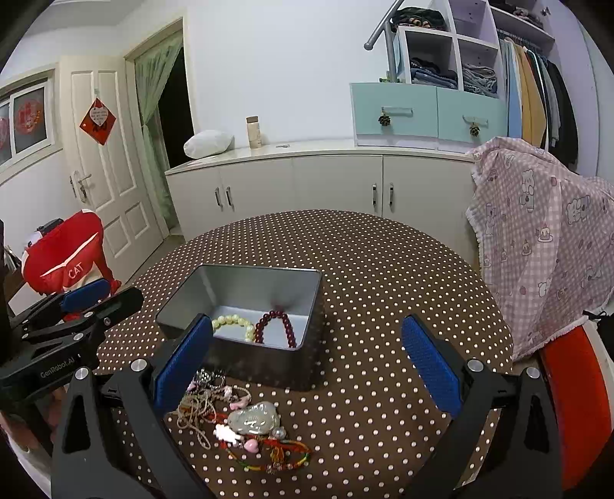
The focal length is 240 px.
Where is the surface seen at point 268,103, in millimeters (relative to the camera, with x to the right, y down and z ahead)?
(-233, -897, 1233)

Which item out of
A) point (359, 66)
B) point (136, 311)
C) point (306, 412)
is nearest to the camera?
point (136, 311)

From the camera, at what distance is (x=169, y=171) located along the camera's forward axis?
113.6 cm

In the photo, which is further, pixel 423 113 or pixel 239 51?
pixel 239 51

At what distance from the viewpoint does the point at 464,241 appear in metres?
0.922

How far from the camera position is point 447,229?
92.0 centimetres

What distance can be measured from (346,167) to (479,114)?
666 millimetres

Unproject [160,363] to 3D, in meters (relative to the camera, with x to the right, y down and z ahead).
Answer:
(-0.051, 0.040, 0.065)

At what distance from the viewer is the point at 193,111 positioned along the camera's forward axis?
135.3cm

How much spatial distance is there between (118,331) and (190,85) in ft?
5.692

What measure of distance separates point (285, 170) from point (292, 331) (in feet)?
2.801

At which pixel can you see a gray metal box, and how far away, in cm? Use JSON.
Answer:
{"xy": [246, 292], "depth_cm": 25.8}

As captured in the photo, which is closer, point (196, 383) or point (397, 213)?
point (196, 383)

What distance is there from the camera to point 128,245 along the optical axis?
161.7 cm

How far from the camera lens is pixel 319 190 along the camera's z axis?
3.232ft

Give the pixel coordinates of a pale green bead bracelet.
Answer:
(233, 320)

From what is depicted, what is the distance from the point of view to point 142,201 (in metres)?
1.802

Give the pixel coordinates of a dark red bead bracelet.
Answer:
(274,326)

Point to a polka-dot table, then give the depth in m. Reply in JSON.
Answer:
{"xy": [384, 269], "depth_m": 0.317}

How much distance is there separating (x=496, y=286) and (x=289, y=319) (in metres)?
0.851

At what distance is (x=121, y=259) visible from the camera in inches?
59.98
